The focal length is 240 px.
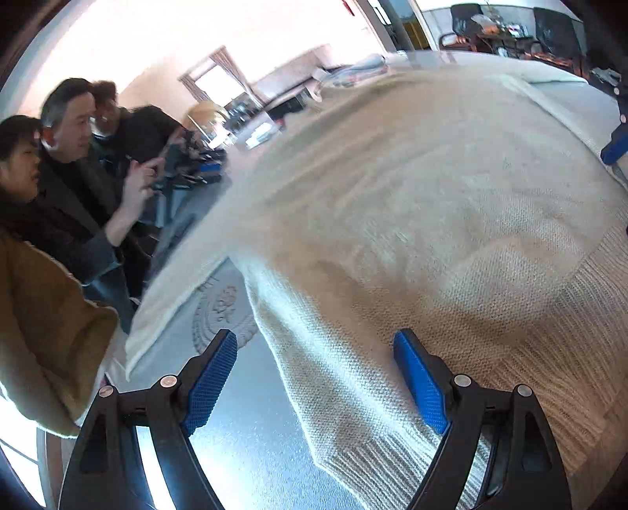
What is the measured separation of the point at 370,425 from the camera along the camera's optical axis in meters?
0.10

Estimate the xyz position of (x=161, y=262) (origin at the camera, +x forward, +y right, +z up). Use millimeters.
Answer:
(413, -301, 7)

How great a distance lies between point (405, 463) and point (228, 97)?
734.3 centimetres

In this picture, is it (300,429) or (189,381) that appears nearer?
(189,381)

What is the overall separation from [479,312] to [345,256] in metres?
0.10

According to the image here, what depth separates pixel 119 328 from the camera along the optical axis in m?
0.39

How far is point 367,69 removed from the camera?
0.55 m

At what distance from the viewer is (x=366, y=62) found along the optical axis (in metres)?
0.55

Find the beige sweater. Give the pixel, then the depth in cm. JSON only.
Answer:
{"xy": [412, 204], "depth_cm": 17.2}

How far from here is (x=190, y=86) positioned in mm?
4486

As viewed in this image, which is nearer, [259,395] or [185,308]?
[259,395]

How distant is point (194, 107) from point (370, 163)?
6.92m

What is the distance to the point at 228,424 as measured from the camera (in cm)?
14.8

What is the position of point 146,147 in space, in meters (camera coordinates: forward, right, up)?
(0.682, -0.642, 0.456)

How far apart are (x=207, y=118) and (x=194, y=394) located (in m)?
6.96

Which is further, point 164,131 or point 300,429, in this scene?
point 164,131

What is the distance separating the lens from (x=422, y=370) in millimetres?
82

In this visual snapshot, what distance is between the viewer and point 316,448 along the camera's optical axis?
0.332 feet

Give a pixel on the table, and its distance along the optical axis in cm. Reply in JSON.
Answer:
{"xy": [243, 443], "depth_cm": 13.3}
